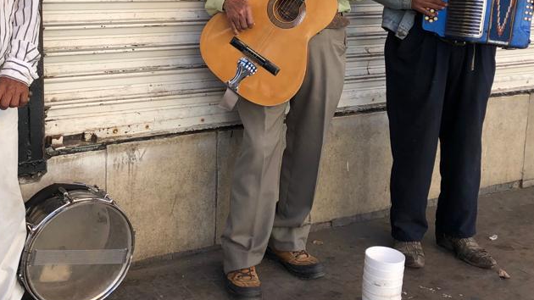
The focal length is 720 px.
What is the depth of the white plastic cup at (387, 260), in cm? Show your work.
Opposite edges: (364, 256), (404, 261)
Physical size ≈ 16.5 cm
Size in the image = sqrt((404 - 364)^2 + (261 - 256)^2) = 40 px
Depth = focal length * physical size / size in the image = 720 * 16.5 / 40 = 297.0 cm
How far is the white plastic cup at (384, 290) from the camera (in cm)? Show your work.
Opposite edges: (361, 290), (402, 291)
Physical size ≈ 16.9 cm
Size in the image = sqrt((402 - 361)^2 + (291 - 290)^2) = 41 px
Depth = focal length * physical size / size in the image = 720 * 16.9 / 41 = 296.8 cm
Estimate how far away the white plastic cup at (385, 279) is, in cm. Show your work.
Opposite edges: (362, 279), (402, 279)
Physical size ≈ 16.5 cm
Size in the image = 402 - 362 = 40 px
Depth = focal length * physical size / size in the image = 720 * 16.5 / 40 = 297.0 cm
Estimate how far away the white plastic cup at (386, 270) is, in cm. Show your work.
Opposite edges: (363, 271), (404, 270)
Physical size ≈ 16.7 cm
Size in the image = sqrt((404 - 363)^2 + (271 - 270)^2) = 41 px
Depth = focal length * physical size / size in the image = 720 * 16.7 / 41 = 293.3 cm
